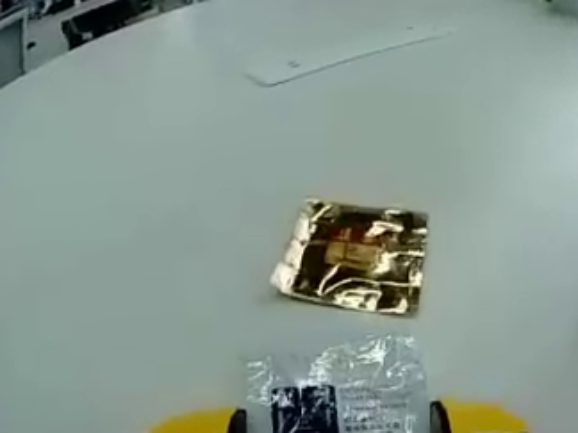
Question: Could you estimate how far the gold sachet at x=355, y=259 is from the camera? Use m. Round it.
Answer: 0.17 metres

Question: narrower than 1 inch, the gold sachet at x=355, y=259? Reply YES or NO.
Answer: NO

